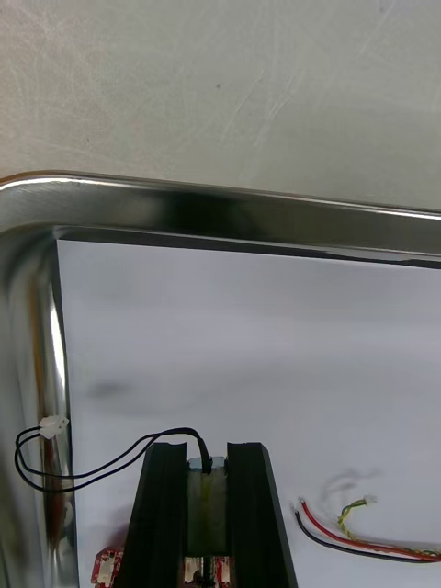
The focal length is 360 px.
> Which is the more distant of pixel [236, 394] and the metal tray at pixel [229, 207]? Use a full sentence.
Comparing pixel [236, 394] with the metal tray at pixel [229, 207], the object at greater depth is pixel [236, 394].
